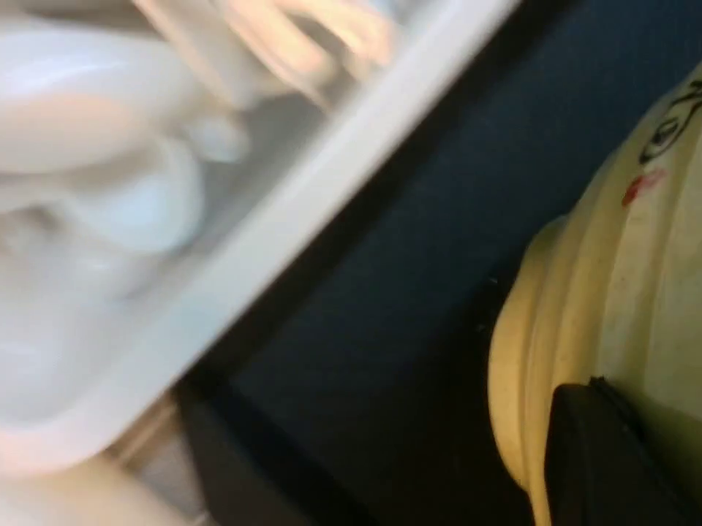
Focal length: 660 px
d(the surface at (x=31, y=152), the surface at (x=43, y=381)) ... 7.2 cm
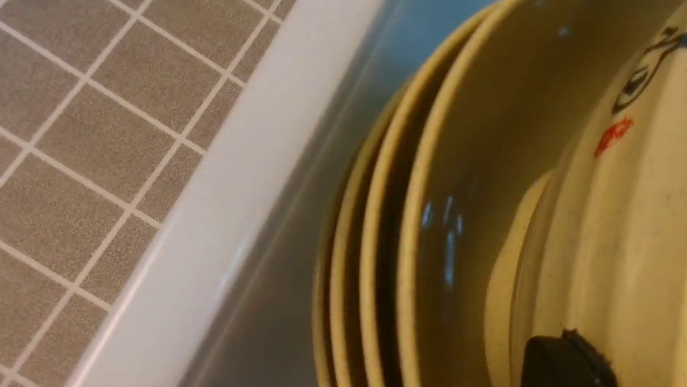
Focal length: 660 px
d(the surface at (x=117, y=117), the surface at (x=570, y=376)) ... 25.8 cm
